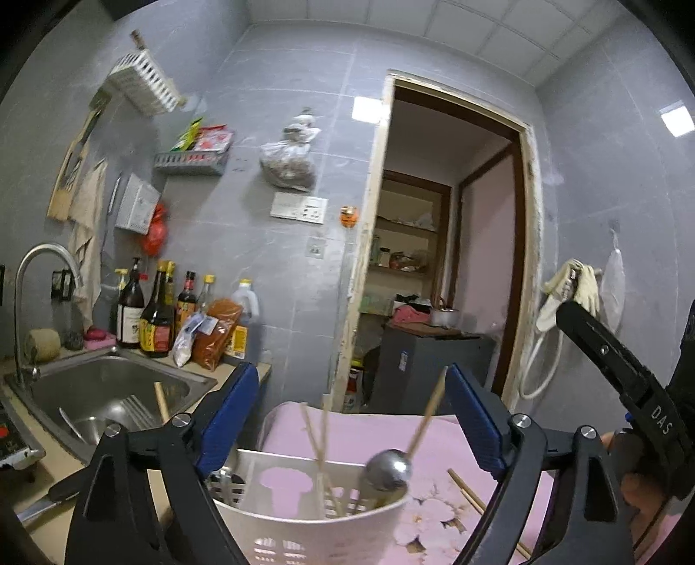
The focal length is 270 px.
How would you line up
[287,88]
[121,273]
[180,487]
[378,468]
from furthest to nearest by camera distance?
[287,88]
[121,273]
[378,468]
[180,487]

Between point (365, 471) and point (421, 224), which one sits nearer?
point (365, 471)

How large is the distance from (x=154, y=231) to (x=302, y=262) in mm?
517

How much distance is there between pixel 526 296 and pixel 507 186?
814mm

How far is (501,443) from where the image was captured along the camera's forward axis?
2.52 inches

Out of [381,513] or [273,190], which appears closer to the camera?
[381,513]

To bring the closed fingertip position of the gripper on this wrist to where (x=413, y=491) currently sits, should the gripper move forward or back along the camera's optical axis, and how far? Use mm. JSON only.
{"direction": "forward", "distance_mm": 163}

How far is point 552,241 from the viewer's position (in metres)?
0.89

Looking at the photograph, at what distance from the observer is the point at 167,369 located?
53.4 centimetres

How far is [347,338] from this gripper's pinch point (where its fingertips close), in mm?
714

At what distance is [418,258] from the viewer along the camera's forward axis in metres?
2.22

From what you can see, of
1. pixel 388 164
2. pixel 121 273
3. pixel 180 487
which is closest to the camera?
pixel 180 487

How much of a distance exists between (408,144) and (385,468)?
230.3 centimetres

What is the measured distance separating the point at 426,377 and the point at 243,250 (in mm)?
992

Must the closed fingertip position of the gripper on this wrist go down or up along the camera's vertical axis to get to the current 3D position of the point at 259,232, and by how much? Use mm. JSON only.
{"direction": "up", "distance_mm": 228}

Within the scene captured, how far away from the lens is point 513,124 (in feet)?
3.01

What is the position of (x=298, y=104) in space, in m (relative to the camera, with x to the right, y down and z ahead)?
(-0.190, -0.707, 0.808)

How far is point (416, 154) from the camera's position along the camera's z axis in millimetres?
2046

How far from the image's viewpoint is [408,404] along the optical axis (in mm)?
1207

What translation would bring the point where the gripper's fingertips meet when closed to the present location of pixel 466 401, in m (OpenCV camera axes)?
(0.046, 0.008, -0.039)

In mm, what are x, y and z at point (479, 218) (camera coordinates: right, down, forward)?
(922, -527, 1679)

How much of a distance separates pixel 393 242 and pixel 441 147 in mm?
934

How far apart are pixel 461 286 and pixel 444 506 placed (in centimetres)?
178.9

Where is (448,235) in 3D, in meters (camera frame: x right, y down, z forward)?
(0.835, -0.482, 2.099)

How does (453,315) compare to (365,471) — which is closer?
(365,471)

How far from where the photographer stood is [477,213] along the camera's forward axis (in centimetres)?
171.7

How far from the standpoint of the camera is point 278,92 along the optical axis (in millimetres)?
800
